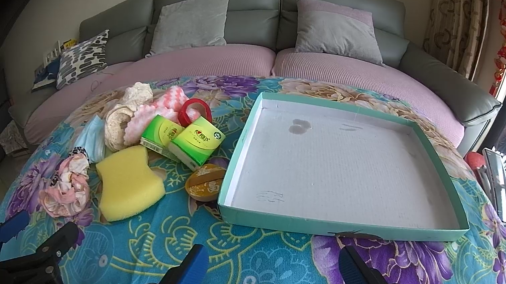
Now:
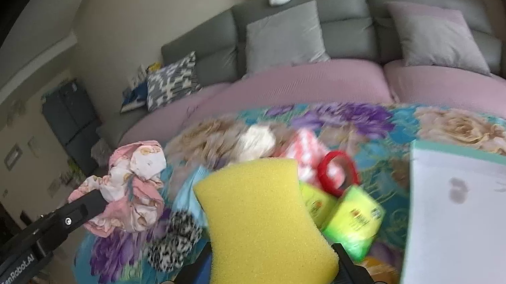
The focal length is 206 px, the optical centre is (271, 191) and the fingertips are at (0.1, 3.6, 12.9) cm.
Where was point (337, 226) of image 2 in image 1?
[182, 138]
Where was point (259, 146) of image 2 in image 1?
[139, 96]
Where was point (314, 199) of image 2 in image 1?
[172, 128]
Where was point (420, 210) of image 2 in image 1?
[258, 137]
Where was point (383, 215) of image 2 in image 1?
[223, 138]
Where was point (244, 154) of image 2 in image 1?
[127, 102]
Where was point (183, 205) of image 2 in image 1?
[80, 145]
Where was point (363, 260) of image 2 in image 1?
[203, 164]
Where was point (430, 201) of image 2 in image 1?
[270, 132]
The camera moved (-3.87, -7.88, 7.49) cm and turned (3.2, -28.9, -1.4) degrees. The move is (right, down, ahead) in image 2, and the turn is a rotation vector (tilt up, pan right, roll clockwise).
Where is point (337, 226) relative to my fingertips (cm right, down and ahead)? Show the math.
In image 1: (182, 138)
Lens distortion: too large to triangulate
Depth ~ 16.6 cm
Right of the camera ~ 5.5 cm
Down from the camera ~ 3.0 cm
Offset = (right, down, depth) - fingertips = (5.5, 3.0, 16.6) - (0.1, 3.6, 12.9) = (5.4, -0.6, 3.7) cm
If I closed now, would that point be between the fingertips? no
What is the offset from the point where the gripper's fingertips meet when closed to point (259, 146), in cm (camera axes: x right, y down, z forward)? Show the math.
In image 1: (139, 96)
Lens distortion: too large to triangulate
Depth ~ 24.2 cm
Right of the camera = (x - centre x) * depth / focal length = (259 - 271) * 24.2 / 206 = -1.4 cm
Down from the camera = (y - centre y) * depth / focal length = (146 - 191) * 24.2 / 206 = -5.3 cm
Offset = (right, down, depth) - fingertips = (-1.4, -5.3, 24.2) - (0.1, 3.6, 12.9) = (-1.5, -8.9, 11.3) cm
If I closed now, would that point be between the fingertips? no
